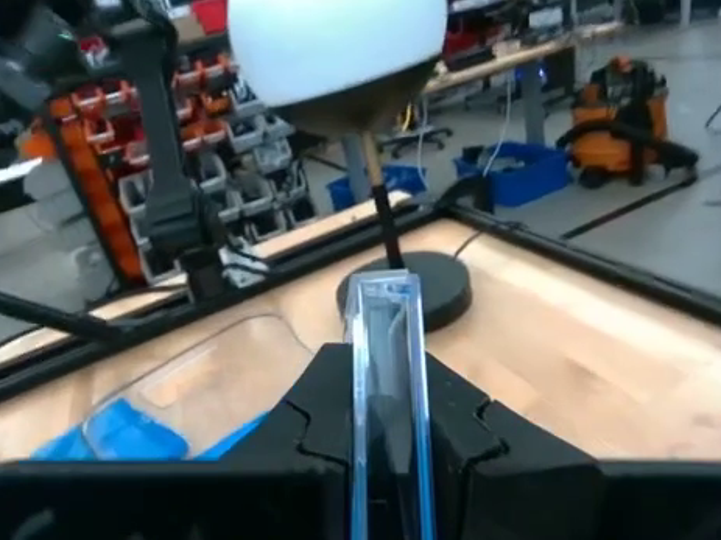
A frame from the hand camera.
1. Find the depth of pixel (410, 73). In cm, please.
43 cm.
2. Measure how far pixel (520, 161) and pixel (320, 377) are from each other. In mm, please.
3063 mm.
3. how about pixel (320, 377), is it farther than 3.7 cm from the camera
Yep.
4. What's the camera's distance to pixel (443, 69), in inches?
102 in.
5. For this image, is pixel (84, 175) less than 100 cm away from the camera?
Nope.
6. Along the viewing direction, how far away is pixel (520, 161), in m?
2.94 m.
